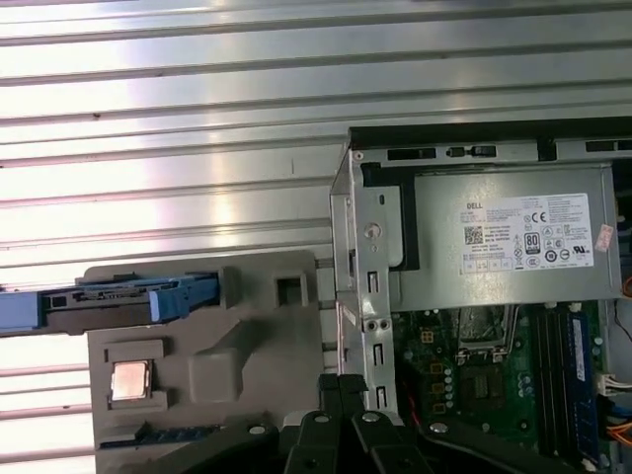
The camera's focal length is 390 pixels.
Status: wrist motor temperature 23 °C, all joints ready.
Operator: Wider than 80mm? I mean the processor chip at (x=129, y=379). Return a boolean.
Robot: False
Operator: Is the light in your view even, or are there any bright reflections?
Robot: It's uneven, with bright glare reflecting off the ridged surface on the left side.
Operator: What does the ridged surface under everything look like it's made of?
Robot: It looks like it's made of shiny metal, probably aluminium.
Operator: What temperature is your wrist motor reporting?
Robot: 23 °C
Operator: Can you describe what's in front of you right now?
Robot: I'm looking down at an open Dell computer case on the right, with a labelled power supply above a green circuit board. To its left is a grey tray holding a small square chip and some other parts, including a blue and black piece. Everything rests on a ridged, shiny surface, and my dark gripper shows at the bottom edge.
